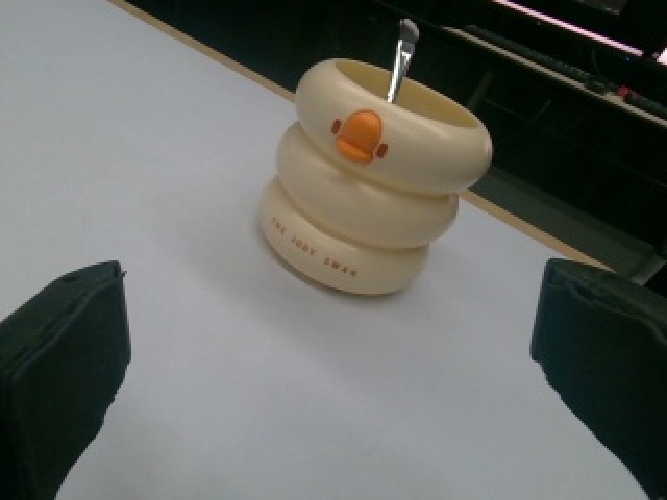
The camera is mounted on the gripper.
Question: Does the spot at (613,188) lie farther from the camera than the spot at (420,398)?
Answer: Yes.

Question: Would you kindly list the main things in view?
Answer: Cream holder, small metallic utensil, white tabletop, dark gripper fingers

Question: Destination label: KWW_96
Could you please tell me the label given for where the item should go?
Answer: KWW_96

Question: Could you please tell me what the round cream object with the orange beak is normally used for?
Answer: Holding small items upright

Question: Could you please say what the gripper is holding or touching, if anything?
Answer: The gripper isn't holding or touching anything.

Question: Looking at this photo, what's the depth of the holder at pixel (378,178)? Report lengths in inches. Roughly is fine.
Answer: 8in.

